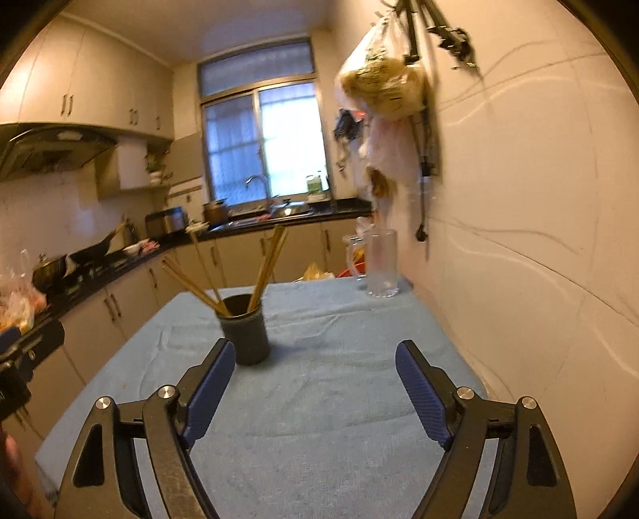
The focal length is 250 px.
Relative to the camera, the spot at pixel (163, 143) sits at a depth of 171.3 centimeters.
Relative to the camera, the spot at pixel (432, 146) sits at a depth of 54.1 centimeters.
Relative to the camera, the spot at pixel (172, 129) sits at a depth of 171.6 centimeters.
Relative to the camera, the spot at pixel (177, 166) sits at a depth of 187.1 centimeters.
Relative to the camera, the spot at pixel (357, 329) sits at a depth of 45.3 centimeters.
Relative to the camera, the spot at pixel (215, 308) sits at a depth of 35.4 centimeters.
